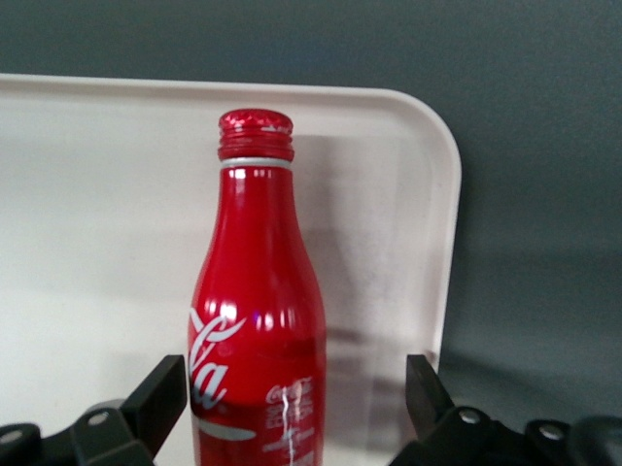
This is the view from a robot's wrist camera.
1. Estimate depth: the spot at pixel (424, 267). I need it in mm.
173
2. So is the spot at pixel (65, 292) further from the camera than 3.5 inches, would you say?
Yes
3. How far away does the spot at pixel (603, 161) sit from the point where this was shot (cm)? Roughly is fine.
16
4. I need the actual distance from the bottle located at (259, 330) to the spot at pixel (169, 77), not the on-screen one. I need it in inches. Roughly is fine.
6
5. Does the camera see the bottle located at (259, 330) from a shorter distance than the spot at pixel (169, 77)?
Yes
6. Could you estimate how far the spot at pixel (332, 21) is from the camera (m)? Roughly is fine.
0.18
